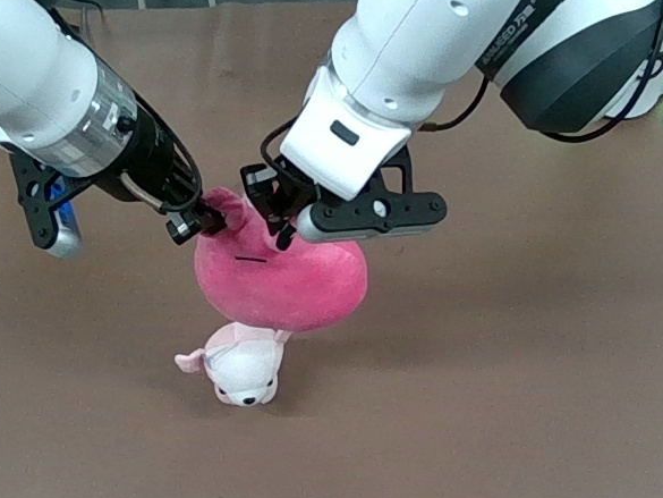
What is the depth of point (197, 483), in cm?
107.5
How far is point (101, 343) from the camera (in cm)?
115.2
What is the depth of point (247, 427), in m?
1.101
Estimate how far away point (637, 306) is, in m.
1.153
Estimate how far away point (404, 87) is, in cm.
48.7
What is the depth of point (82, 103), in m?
0.521
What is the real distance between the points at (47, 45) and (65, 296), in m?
0.738
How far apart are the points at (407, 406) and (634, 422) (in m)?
0.329
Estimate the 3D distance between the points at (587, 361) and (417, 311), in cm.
26.4
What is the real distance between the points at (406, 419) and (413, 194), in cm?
57.1
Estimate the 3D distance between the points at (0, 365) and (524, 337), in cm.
80.2
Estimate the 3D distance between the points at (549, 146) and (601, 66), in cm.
82.2
